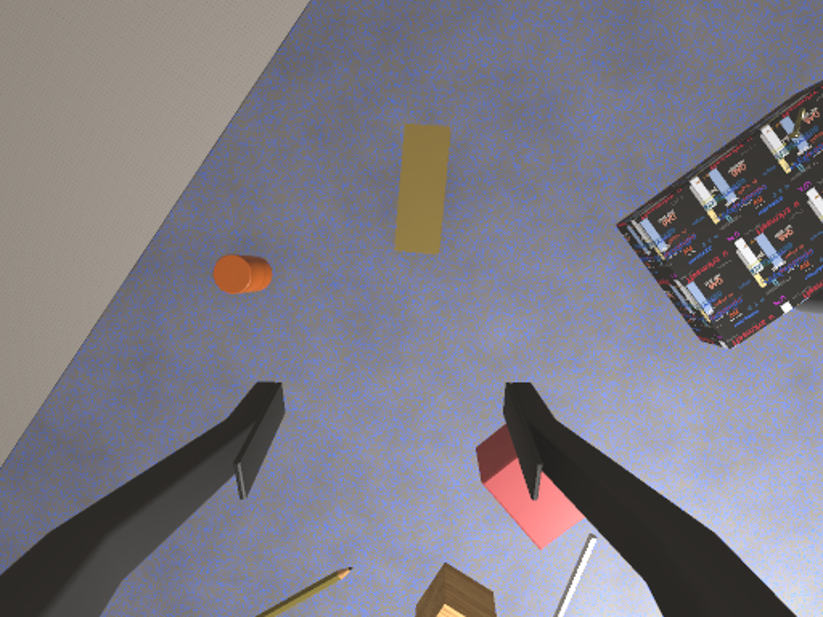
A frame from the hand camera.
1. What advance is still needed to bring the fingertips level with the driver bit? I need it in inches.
5.3 inches
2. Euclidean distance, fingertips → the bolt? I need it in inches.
12.6 inches
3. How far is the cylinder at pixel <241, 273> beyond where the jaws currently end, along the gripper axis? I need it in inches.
7.4 inches
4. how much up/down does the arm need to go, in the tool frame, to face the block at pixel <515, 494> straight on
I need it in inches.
down: 5.8 inches
